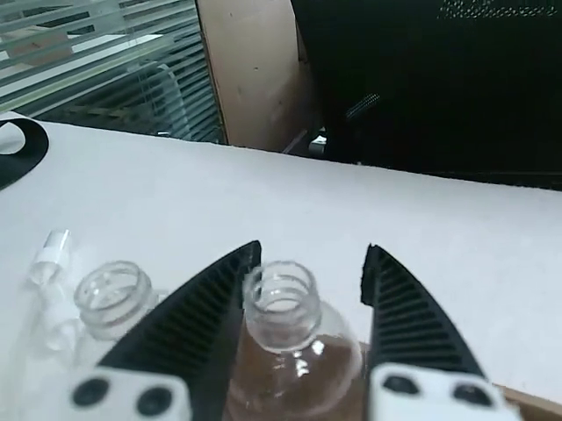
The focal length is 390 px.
Q1. what is distance of the spot at (472, 306) to the camera
No need to be exact.
A1. 265 millimeters

Q2. please estimate depth for the spot at (178, 351)
No need to be exact.
A2. 89 millimeters

Q3. What's the camera depth reading for the spot at (167, 167)? No need to be exact.
A3. 495 millimeters

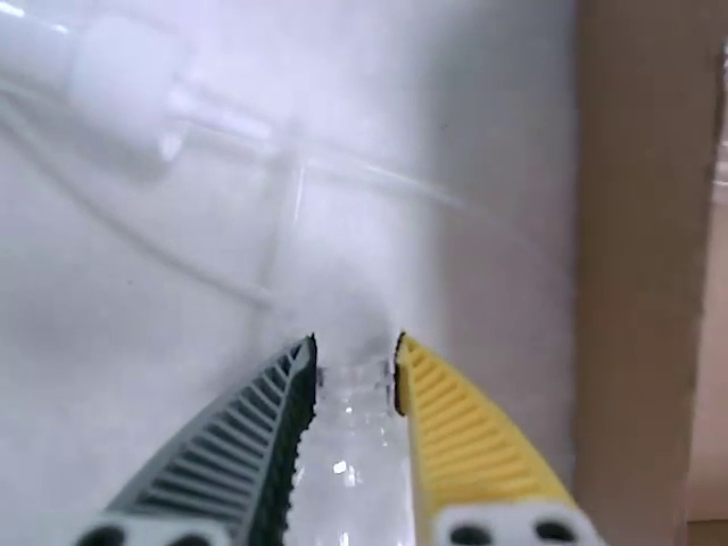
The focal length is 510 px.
Q4. what is distance of the spot at (279, 291) to the camera
No need to be exact.
A4. 131 millimeters

Q5. please estimate depth for the spot at (187, 179)
No need to be exact.
A5. 123 millimeters

Q6. What's the camera depth reading for the spot at (248, 257)? No need to be exact.
A6. 129 millimeters

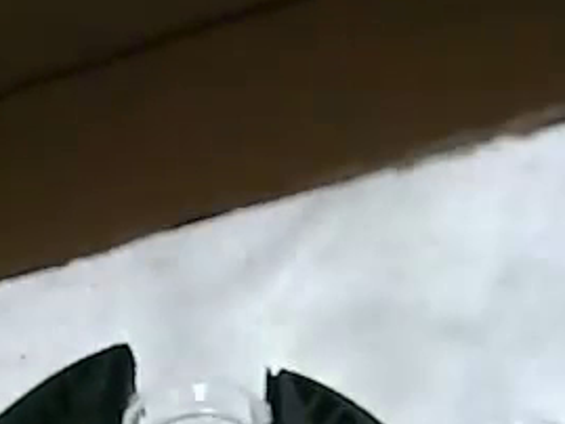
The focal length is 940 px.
Q7. what is distance of the spot at (419, 355) to the camera
No need to be exact.
A7. 171 millimeters

Q8. please estimate depth for the spot at (503, 305)
No need to be exact.
A8. 169 millimeters

Q9. What's the camera depth reading for the spot at (521, 234)? No need to be exact.
A9. 164 millimeters

